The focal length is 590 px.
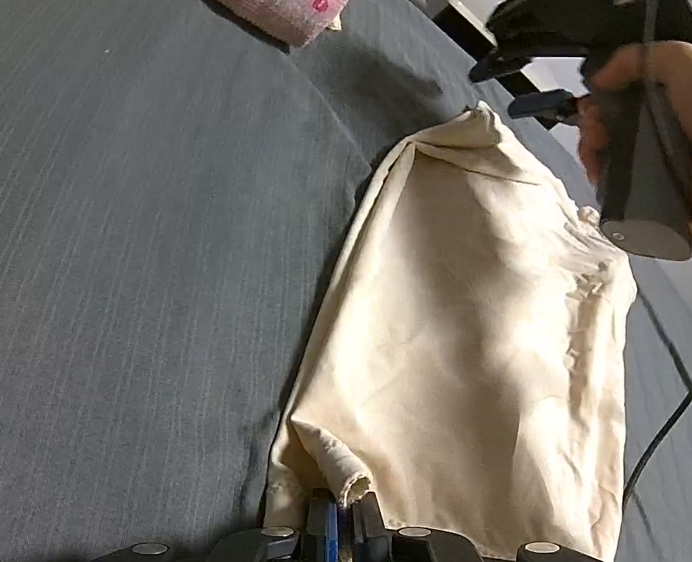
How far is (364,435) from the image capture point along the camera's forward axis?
17.5 cm

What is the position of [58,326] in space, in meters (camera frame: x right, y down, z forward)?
(-0.071, 0.009, 0.132)

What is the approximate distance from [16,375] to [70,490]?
29 millimetres

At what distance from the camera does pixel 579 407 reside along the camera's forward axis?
10.90 inches

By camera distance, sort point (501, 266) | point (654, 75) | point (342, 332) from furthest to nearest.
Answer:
point (501, 266) → point (654, 75) → point (342, 332)

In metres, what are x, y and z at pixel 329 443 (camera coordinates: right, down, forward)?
(-0.005, 0.044, 0.157)

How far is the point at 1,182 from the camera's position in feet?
0.46

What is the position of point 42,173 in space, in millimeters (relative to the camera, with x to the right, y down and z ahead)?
(-86, -34, 151)

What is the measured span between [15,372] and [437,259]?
0.614 ft

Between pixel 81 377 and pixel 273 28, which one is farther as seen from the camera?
pixel 273 28

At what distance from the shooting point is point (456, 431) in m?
0.20

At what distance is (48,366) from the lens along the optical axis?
4.93 inches

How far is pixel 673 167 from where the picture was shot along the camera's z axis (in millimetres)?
222

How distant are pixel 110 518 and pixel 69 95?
0.441 ft

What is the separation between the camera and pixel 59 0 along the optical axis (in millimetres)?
193

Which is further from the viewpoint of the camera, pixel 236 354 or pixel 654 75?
pixel 654 75

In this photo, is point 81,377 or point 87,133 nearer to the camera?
point 81,377

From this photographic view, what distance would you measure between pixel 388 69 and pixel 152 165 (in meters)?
0.23

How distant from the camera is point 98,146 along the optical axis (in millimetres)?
171

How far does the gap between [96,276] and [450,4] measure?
109.6 cm

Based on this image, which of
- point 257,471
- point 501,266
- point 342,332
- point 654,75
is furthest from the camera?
point 501,266

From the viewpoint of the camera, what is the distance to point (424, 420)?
199 mm

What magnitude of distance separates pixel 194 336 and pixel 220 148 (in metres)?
0.08
